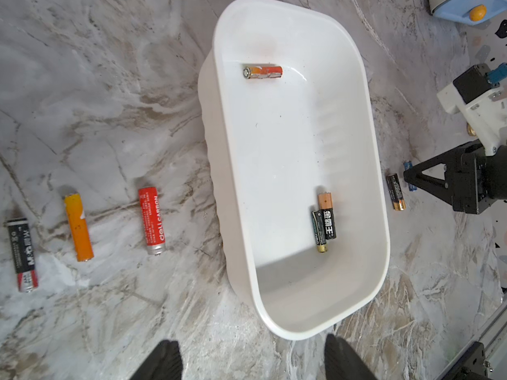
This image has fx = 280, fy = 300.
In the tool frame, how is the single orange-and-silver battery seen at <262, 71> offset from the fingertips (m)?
Right by 0.008 m, up by 0.068 m and forward by 0.234 m.
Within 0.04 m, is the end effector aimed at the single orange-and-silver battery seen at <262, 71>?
No.
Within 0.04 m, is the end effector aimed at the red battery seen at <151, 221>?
No.
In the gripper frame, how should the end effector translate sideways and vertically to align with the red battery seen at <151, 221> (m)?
Left by 0.078 m and down by 0.022 m.
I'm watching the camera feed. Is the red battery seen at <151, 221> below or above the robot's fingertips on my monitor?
Above.
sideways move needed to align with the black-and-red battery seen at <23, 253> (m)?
Left by 0.143 m.
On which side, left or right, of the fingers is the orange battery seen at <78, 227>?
Left.
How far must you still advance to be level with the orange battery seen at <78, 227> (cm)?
9.5 cm.
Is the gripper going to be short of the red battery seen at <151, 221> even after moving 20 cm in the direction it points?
No.
